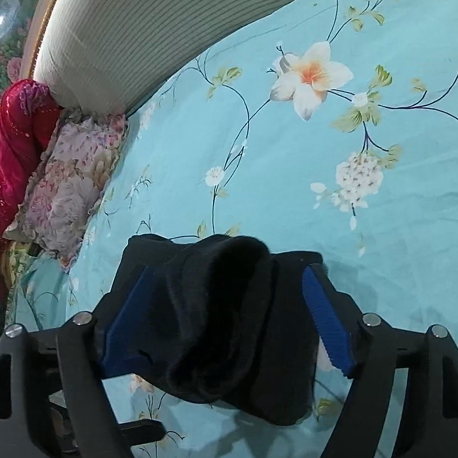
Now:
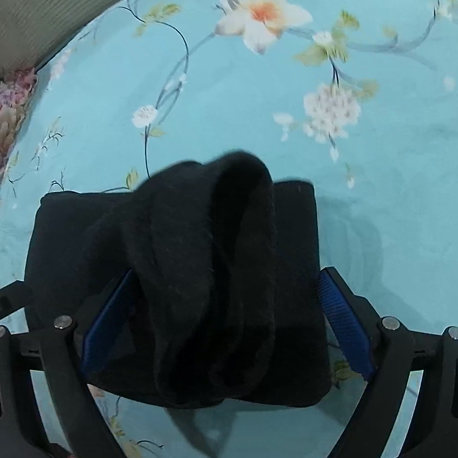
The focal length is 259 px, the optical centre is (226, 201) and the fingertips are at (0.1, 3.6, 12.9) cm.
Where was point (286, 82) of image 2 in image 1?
[325, 150]
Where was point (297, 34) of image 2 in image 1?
[339, 95]
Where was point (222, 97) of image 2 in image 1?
[273, 164]
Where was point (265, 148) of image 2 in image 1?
[299, 214]
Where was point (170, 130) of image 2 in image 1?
[232, 192]
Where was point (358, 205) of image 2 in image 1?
[364, 272]
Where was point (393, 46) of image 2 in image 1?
[421, 100]
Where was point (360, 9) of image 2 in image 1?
[394, 60]
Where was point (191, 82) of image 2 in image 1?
[250, 147]
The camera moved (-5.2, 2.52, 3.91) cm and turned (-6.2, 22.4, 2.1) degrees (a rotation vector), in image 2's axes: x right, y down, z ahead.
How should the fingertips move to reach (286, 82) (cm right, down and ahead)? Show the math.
Same point in image 1: (325, 150)
Lens distortion: large, but it has little effect on this depth
Corrected for the turn = (325, 150) rotated by (6.2, -22.4, -2.1) degrees = (218, 123)
Parallax in x = 218 − 286 = -68 px
Pixels from centre = 218 − 226 = -8 px
Depth = (focal length × move right − pixels from centre × move ahead) / parallax = (259 × (-5.2) − (-8) × 3.91) / (-68) = (-1346.8 − (-31.28)) / (-68) = -1315.52 / (-68) = 19.3 cm
Right of the camera ≈ 5.0 cm
Down from the camera ≈ -9.8 cm
From the fingertips = (right, down, depth) − fingertips = (5.0, -9.8, 19.3) − (0.1, 3.6, 12.9) = (4.9, -13.4, 6.4) cm
Between the fingers? no
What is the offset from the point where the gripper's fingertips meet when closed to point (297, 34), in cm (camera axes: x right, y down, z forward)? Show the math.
Same point in image 1: (339, 95)
Lens distortion: large, but it has little effect on this depth
Corrected for the turn = (339, 95) rotated by (6.2, -22.4, -2.1) degrees = (230, 69)
Parallax in x = 230 − 297 = -67 px
Pixels from centre = 230 − 226 = 4 px
Depth = (focal length × move right − pixels from centre × move ahead) / parallax = (259 × (-5.2) − 4 × 3.91) / (-67) = (-1346.8 − 15.64) / (-67) = -1362.44 / (-67) = 20.3 cm
Right of the camera ≈ 6.9 cm
Down from the camera ≈ -16.1 cm
From the fingertips = (right, down, depth) − fingertips = (6.9, -16.1, 20.3) − (0.1, 3.6, 12.9) = (6.8, -19.7, 7.4) cm
Between the fingers? no
